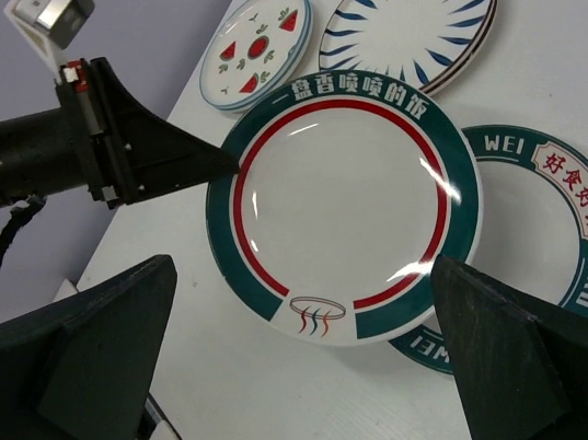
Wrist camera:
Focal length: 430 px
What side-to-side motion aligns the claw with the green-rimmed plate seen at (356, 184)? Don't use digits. four centimetres to the right
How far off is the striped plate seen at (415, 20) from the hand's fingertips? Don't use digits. thirty-nine centimetres
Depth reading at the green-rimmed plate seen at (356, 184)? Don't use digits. thirty-three centimetres
